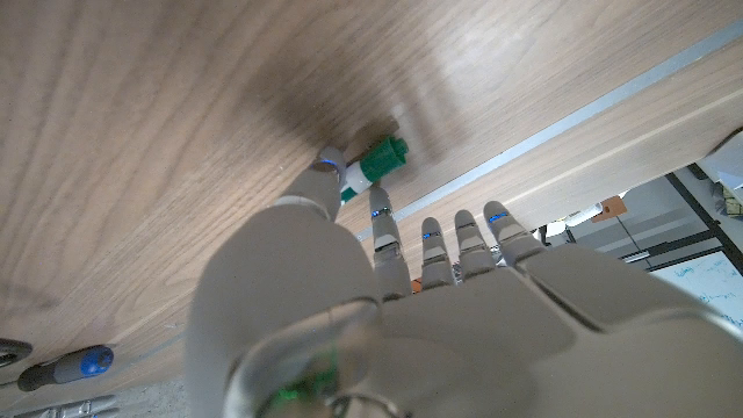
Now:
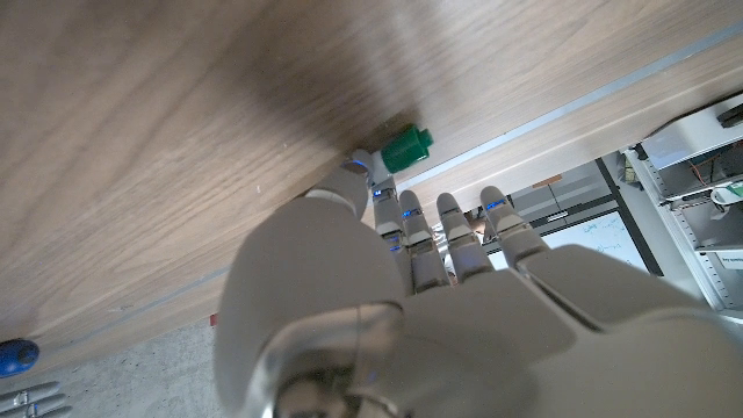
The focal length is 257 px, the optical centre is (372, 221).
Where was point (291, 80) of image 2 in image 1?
[273, 112]
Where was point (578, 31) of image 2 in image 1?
[532, 48]
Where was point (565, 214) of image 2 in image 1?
[647, 254]
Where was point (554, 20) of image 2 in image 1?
[497, 41]
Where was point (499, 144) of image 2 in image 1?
[502, 164]
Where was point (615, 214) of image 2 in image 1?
[719, 254]
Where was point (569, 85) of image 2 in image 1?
[553, 99]
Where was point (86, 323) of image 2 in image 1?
[149, 337]
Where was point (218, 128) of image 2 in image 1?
[225, 153]
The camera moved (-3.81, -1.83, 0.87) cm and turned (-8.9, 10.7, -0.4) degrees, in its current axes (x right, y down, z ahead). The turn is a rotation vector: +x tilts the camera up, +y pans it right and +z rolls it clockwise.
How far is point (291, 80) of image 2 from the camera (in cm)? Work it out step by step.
In image 1: (273, 112)
Lens distortion: small, but non-square pixels can throw off triangulation
Estimated depth ≈ 9.2 cm
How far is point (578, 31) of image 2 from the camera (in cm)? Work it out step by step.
In image 1: (532, 48)
Lens distortion: small, but non-square pixels can throw off triangulation
Estimated depth ≈ 11.7 cm
